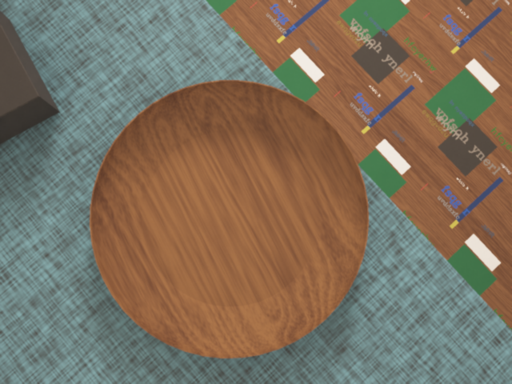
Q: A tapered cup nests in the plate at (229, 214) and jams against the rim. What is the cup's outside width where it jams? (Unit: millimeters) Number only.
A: 237
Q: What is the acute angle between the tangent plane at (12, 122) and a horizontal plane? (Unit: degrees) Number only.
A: 90
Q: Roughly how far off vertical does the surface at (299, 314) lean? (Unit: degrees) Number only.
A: 61
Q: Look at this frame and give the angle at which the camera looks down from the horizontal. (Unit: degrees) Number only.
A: 83
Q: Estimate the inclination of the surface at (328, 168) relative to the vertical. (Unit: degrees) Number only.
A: 66
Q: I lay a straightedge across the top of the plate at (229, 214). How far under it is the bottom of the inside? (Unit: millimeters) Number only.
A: 26
